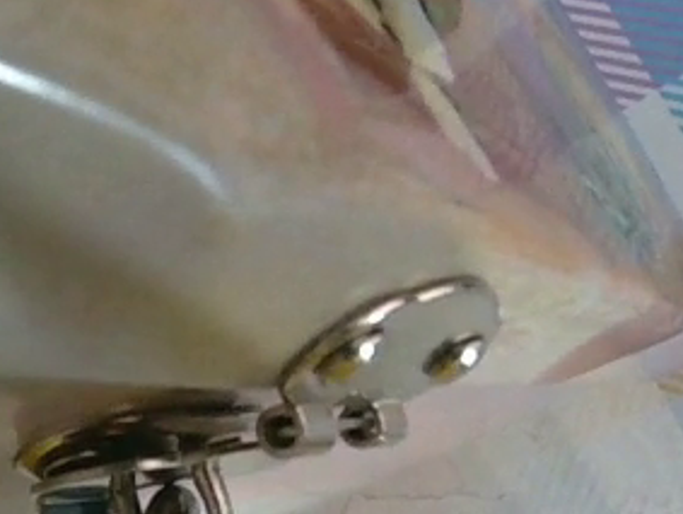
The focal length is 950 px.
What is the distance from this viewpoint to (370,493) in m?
0.215

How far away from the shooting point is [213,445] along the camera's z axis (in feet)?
0.253

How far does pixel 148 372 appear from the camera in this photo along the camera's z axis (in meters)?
0.067

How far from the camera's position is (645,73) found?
0.628 metres

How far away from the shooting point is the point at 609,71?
63.5 centimetres

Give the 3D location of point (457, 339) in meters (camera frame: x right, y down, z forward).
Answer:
(0.009, 0.007, 0.081)

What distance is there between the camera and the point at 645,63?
2.058ft

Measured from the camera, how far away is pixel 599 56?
637 millimetres

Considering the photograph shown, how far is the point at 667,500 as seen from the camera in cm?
45.0

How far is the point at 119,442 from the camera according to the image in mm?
73
